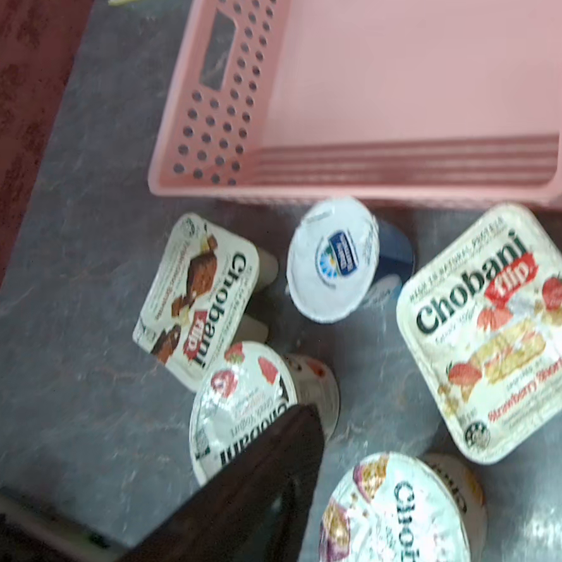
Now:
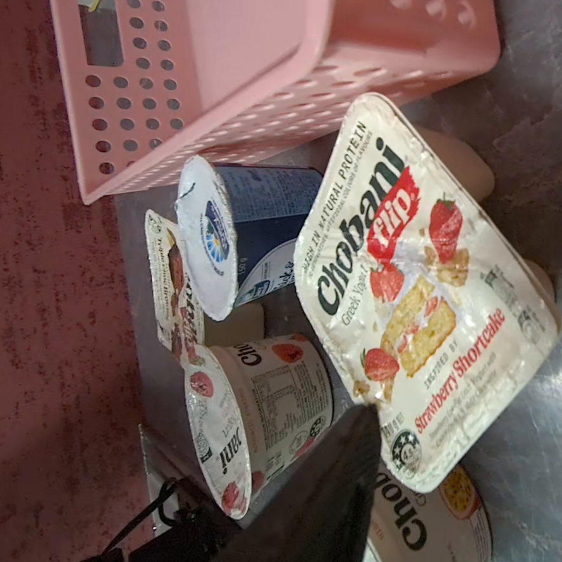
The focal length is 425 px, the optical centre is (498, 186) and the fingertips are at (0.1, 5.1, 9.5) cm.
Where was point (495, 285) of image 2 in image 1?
out of view
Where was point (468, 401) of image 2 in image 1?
[545, 397]
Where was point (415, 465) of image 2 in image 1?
[485, 443]
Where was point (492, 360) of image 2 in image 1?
out of view
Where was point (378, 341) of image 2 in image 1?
[467, 357]
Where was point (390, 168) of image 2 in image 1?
[515, 249]
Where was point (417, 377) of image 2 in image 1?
[499, 383]
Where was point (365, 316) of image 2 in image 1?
[459, 338]
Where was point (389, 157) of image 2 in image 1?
[516, 242]
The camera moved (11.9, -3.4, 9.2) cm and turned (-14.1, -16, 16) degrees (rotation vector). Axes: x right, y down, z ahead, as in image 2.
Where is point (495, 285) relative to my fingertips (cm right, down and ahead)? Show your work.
Match in image 1: out of view, so can't triangulate
Depth by eye: about 12.1 cm
Right of the camera: about -0.1 cm
Down from the camera: about 2.6 cm
Offset = (right, down, depth) - fingertips = (-0.1, 2.6, 12.1) - (0.1, 5.1, 9.5) = (-0.2, -2.5, 2.6) cm
Would the fingertips close on that exact spot? no
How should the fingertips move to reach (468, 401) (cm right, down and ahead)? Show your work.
Match in image 1: (545, 397)
Lens distortion: small
Corrected for the turn = (545, 397) rotated by (14.1, 16, -16) degrees = (706, 255)
Parallax in x = 706 - 468 = 238 px
Pixels from centre = 706 - 498 = 208 px
Depth = (focal length * move right - pixels from centre * move ahead) / parallax = (425 * 11.9 - 208 * 9.2) / 238 = (5057.5 - 1913.6) / 238 = 3143.9 / 238 = 13.2 cm
Right of the camera: about -0.9 cm
Down from the camera: about 6.2 cm
Offset = (right, down, depth) - fingertips = (-0.9, 6.2, 13.2) - (0.1, 5.1, 9.5) = (-1.0, 1.1, 3.7) cm
Would the fingertips close on that exact spot? no
